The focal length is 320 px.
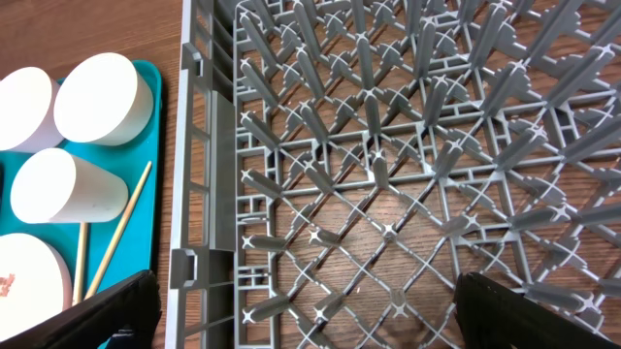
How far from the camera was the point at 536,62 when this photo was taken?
0.30 metres

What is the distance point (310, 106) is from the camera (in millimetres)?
255

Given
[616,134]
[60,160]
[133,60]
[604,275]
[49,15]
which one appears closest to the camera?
[616,134]

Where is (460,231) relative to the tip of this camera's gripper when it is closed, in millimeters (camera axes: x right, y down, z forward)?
(114, 9, 139)

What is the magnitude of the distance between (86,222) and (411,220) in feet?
1.26

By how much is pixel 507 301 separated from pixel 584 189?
0.28 meters

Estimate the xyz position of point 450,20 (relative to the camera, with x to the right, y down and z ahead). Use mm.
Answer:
(151, -160, 329)

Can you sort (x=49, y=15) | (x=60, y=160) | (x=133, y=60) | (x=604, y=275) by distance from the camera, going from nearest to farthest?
(x=604, y=275)
(x=60, y=160)
(x=133, y=60)
(x=49, y=15)

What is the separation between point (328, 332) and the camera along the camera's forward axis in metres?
0.29

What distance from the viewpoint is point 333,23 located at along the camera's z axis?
345 mm

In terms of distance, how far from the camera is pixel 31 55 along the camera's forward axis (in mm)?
509

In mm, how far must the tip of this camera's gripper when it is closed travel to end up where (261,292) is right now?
234

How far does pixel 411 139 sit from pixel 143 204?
0.32 m

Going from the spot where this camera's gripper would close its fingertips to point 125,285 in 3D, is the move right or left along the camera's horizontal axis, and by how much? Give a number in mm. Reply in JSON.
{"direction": "left", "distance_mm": 46}

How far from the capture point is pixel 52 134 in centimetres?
40.9

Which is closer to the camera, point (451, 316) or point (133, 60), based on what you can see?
point (451, 316)

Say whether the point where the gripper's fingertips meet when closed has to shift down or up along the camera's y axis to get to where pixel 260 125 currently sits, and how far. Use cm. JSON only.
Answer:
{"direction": "up", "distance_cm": 7.7}

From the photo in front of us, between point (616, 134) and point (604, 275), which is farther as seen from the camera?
point (604, 275)

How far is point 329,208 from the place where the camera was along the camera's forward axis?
1.047 feet

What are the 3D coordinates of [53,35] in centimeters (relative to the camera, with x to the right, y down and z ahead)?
(-41.4, -22.4, 50.8)

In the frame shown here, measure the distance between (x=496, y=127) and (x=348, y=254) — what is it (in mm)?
183

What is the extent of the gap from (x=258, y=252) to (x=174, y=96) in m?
0.24

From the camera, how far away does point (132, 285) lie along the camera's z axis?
0.267 ft

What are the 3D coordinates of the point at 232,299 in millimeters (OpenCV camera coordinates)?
(-74, 124, 309)

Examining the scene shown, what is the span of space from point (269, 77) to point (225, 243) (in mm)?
197

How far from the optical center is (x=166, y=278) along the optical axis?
35.0 centimetres

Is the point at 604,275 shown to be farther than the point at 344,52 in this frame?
No
